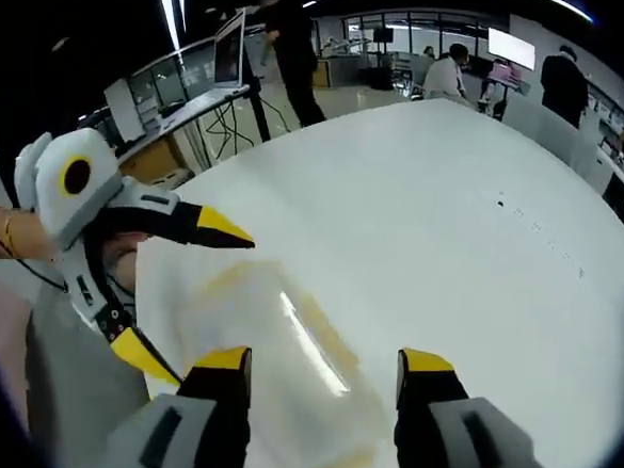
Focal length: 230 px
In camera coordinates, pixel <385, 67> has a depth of 309 cm.
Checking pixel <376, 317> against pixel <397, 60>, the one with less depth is pixel <376, 317>.
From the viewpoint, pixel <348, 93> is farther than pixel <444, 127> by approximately 261 cm.
